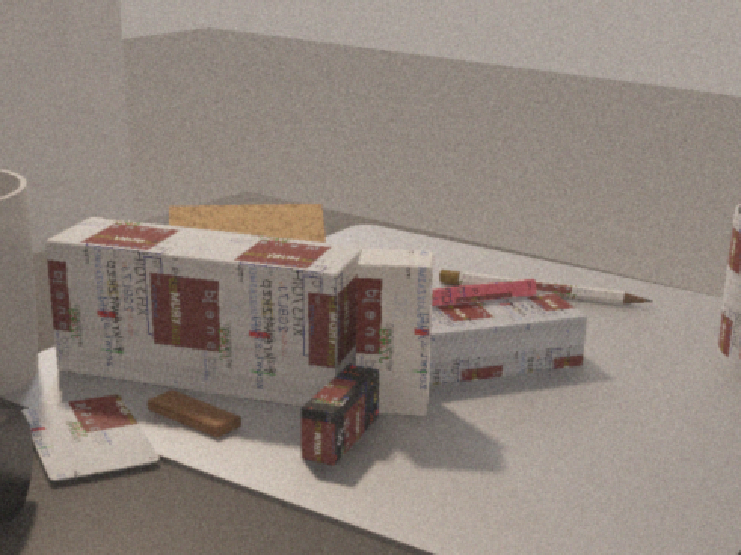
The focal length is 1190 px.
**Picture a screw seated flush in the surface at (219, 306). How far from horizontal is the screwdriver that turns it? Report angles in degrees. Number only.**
0

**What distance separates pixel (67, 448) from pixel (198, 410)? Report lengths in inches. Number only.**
2.8

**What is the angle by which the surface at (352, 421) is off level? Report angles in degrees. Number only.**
90

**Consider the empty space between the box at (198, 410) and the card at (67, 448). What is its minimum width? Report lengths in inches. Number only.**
0.4

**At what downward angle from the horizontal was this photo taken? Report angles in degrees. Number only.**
19

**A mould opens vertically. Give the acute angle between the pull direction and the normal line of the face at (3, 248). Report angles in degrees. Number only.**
89

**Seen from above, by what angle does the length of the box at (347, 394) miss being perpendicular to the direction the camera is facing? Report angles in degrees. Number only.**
68

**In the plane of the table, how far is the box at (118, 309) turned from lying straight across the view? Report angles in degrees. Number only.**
17

